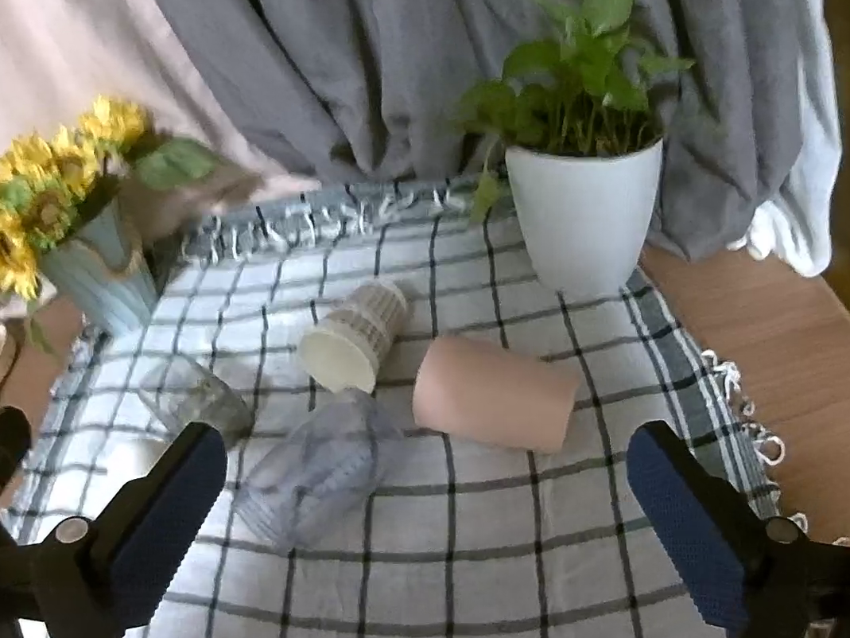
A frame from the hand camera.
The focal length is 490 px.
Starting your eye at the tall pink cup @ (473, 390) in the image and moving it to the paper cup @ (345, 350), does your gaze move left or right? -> left
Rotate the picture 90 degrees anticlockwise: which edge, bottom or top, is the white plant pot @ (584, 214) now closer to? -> top
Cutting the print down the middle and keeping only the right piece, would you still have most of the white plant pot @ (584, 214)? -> yes
